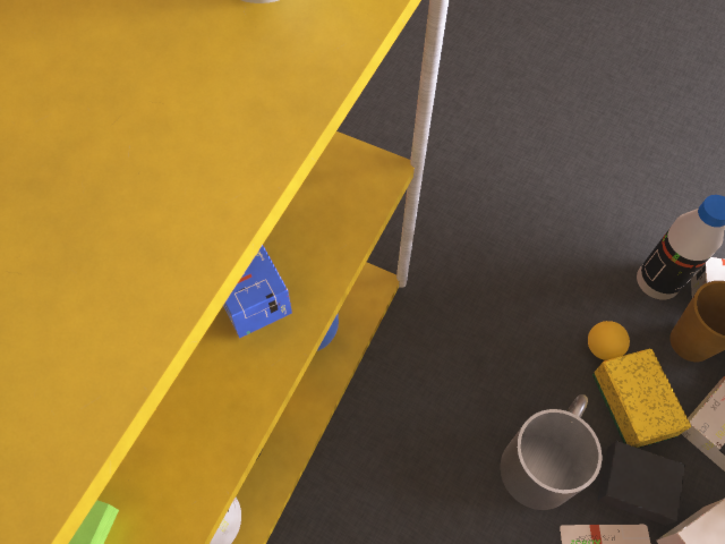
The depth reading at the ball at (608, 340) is 72 cm.
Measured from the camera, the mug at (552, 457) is 70 cm away.
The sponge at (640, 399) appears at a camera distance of 69 cm.
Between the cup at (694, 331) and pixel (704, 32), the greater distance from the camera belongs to pixel (704, 32).
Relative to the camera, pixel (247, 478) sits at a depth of 68 cm.
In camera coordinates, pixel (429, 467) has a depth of 70 cm.
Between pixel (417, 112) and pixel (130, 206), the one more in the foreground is pixel (130, 206).
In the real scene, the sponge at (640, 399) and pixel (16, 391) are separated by 60 cm, point to point.
